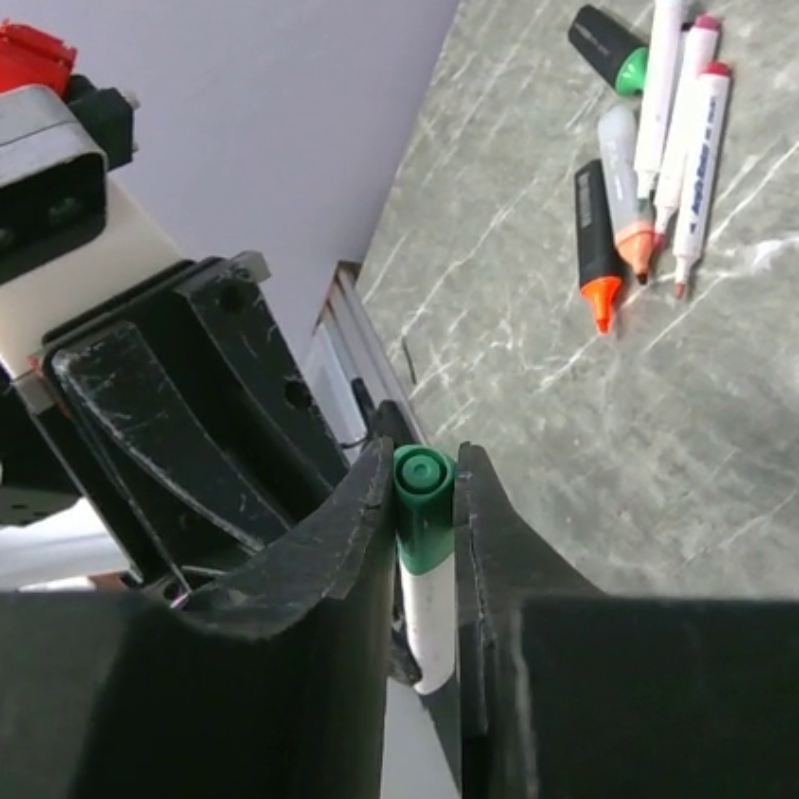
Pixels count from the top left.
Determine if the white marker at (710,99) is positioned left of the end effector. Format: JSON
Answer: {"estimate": false}
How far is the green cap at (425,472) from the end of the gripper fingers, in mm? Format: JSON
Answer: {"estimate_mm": 16}
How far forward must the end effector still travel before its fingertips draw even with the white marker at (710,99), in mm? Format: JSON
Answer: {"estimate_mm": 242}
